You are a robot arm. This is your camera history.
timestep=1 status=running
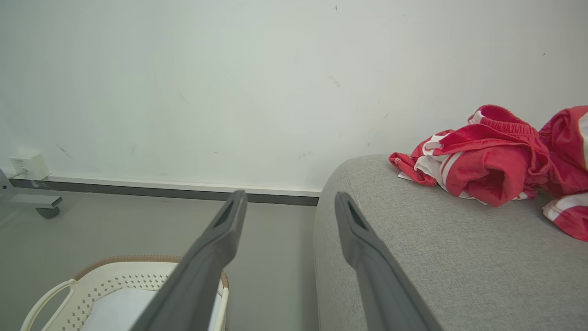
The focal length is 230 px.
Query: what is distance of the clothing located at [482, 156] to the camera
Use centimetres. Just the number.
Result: 25.3
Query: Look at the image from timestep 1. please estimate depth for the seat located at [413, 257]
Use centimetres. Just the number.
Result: 24.4
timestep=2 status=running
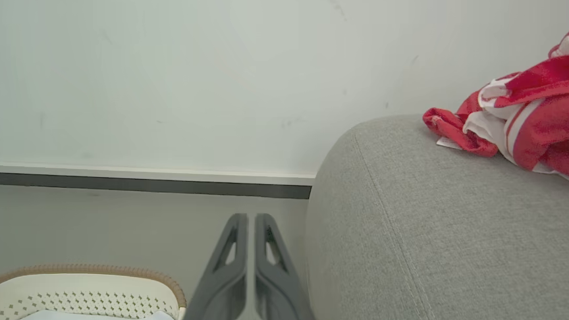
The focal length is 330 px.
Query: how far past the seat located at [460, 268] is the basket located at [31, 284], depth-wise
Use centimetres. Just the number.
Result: 18.2
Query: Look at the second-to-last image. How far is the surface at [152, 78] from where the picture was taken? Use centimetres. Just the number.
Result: 60.8
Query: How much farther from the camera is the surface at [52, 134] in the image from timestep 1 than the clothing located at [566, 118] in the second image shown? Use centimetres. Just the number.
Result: 45.1
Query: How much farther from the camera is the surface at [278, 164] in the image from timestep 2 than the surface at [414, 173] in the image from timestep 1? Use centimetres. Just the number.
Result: 42.7
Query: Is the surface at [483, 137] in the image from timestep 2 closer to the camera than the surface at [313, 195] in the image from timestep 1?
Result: Yes
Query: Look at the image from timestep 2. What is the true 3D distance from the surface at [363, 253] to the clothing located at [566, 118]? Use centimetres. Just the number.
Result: 18.7
